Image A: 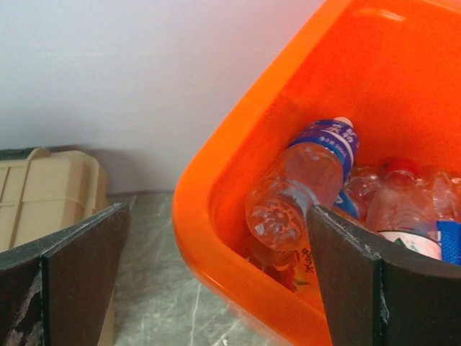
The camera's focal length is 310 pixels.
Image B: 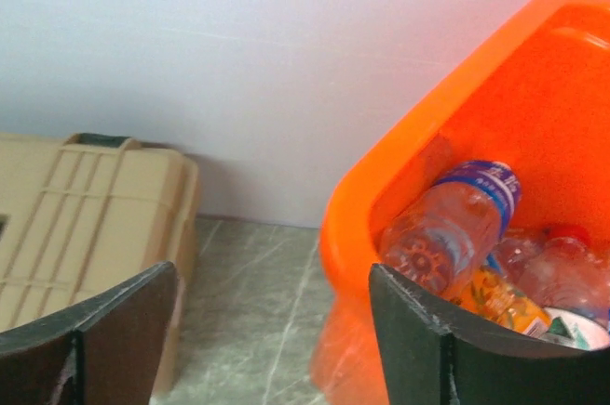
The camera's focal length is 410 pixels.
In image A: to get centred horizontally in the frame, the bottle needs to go left.
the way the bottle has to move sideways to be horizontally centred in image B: left.
